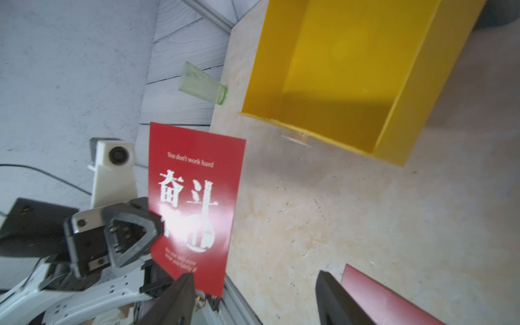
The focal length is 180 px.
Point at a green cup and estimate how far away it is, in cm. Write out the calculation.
Position in the image: (202, 84)
Edges: (197, 97), (208, 74)
Size in the image = √((208 - 197)² + (97 - 74)²) = 25 px
Physical size ≈ 7.6 cm
Depth = focal length × physical size / size in the image = 180 × 7.6 / 25 = 54.7 cm
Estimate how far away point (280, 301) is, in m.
0.298
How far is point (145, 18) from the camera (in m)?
0.644
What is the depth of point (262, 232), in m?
0.361
